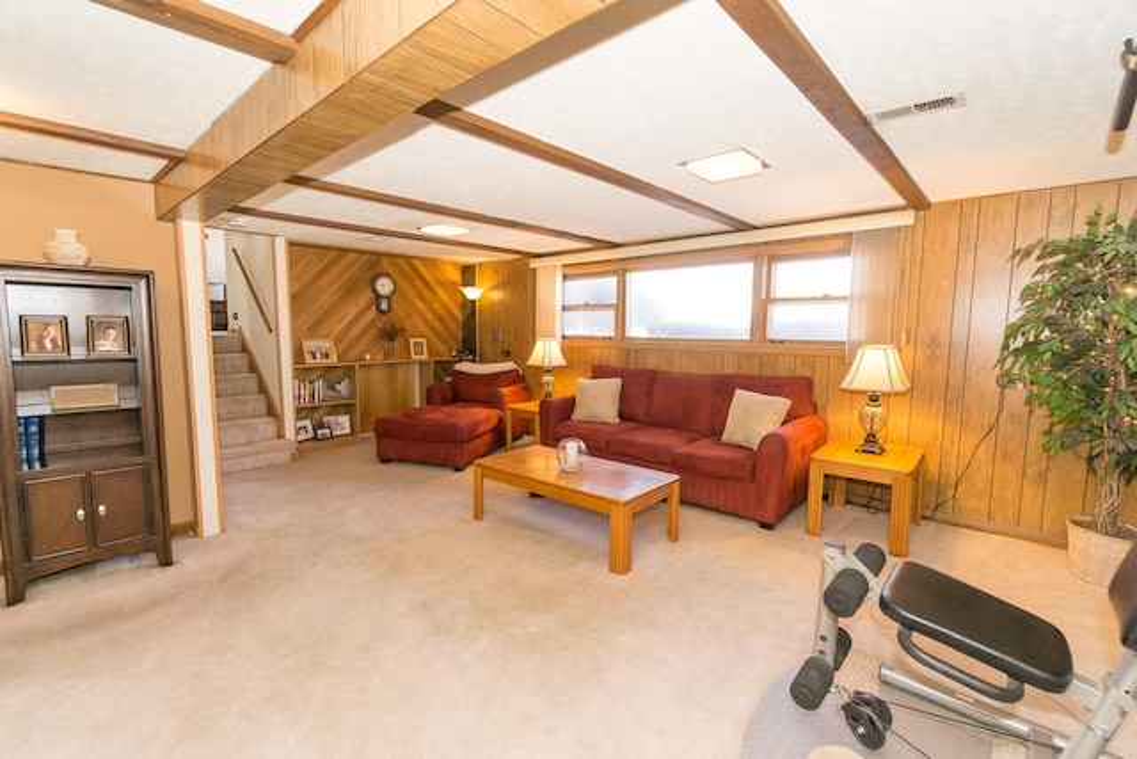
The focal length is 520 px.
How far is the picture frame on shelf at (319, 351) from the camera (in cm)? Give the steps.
Opposite edges: (302, 351), (336, 351)
Actual span ≈ 37.3 cm
Span in the image = 336 - 302 = 34 px
Distance = focal length × actual span / span in the image = 520 × 37.3 / 34 = 570.5 cm
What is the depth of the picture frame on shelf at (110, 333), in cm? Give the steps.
Opposite edges: (86, 335), (129, 335)
Actual span ≈ 23.2 cm
Span in the image = 129 - 86 = 43 px
Distance = focal length × actual span / span in the image = 520 × 23.2 / 43 = 280.6 cm
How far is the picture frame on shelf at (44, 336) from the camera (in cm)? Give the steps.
Opposite edges: (20, 336), (68, 336)
Actual span ≈ 24.3 cm
Span in the image = 68 - 20 = 48 px
Distance = focal length × actual span / span in the image = 520 × 24.3 / 48 = 263.2 cm
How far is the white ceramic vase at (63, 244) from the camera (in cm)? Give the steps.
Opposite edges: (42, 250), (89, 250)
Actual span ≈ 23.6 cm
Span in the image = 89 - 42 = 47 px
Distance = focal length × actual span / span in the image = 520 × 23.6 / 47 = 261.1 cm
